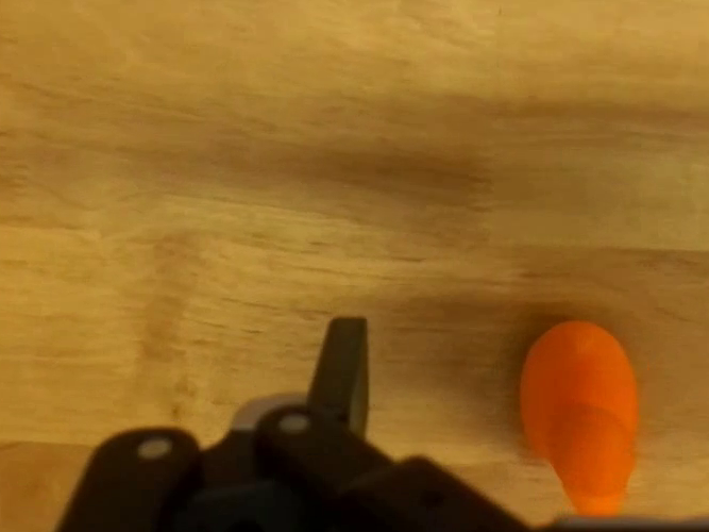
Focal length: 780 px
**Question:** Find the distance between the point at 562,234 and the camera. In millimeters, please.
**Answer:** roughly 243 mm

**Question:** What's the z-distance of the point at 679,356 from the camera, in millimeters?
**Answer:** roughly 246 mm

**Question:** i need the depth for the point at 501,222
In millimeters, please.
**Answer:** roughly 244 mm

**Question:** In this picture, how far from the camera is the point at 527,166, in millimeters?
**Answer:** roughly 240 mm

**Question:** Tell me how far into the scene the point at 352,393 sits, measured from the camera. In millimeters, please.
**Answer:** roughly 128 mm

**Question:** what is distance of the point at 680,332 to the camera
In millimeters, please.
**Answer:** roughly 244 mm

